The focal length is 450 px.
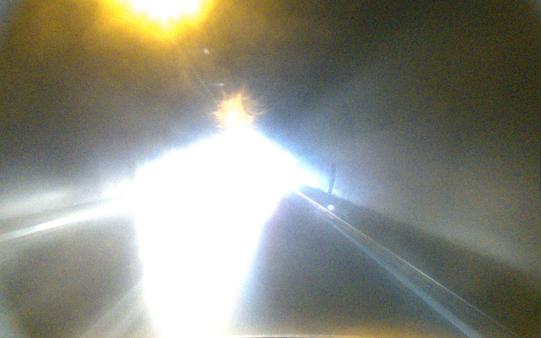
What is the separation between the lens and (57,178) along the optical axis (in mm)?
15025

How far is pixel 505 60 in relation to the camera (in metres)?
6.85

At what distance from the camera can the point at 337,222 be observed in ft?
42.3

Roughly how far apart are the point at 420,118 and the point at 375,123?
15.1 feet

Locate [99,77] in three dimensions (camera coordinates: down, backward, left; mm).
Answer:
(-3169, -16964, 6532)

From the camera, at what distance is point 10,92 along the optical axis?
1193 centimetres

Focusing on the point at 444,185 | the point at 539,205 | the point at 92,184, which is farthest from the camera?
the point at 92,184

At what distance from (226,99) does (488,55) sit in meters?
18.3

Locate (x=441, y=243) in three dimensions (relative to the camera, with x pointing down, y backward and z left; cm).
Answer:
(135, -836, -306)

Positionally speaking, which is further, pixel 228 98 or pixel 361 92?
pixel 228 98

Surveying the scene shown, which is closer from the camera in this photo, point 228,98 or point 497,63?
point 497,63

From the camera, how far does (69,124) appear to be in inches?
613

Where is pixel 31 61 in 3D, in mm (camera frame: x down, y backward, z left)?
(-2702, -12264, 6559)

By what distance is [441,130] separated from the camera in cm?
946

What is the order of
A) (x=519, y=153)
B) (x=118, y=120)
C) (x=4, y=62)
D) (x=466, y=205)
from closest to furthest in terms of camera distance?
1. (x=519, y=153)
2. (x=466, y=205)
3. (x=4, y=62)
4. (x=118, y=120)

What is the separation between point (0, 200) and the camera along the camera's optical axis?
4294 mm

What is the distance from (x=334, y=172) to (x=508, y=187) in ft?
57.8

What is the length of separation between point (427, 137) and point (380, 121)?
395 centimetres

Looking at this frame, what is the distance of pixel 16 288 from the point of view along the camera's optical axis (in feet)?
14.3

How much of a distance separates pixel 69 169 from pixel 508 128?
13.8m

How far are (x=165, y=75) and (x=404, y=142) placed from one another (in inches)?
411

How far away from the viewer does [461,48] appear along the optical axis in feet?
26.9

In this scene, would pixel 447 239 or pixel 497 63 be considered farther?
pixel 447 239
